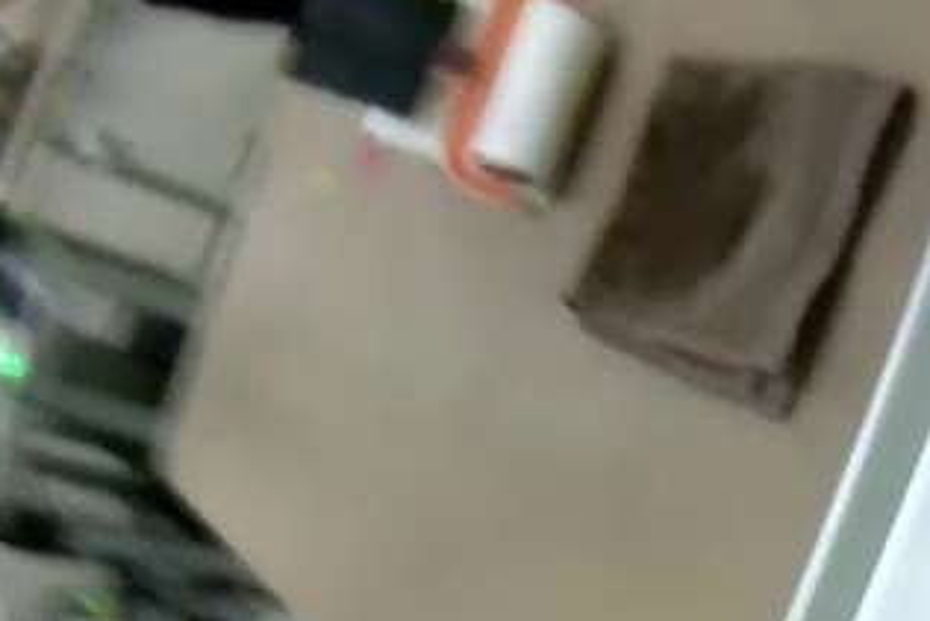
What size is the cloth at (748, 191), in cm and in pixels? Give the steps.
Actual size ≈ 17.0 cm
Endpoints: (672, 371), (803, 65)
Size in the image = √((803 − 672)² + (371 − 65)²) = 333 px
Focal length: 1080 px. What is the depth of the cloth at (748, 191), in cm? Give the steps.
Depth = focal length × actual size ÷ size in the image = 1080 × 17.0 ÷ 333 = 55.1 cm
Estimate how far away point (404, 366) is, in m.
0.731
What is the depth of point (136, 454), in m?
2.393
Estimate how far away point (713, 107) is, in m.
0.556
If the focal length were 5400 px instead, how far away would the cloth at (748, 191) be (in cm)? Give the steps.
Depth = focal length × actual size ÷ size in the image = 5400 × 17.0 ÷ 333 = 275.7 cm
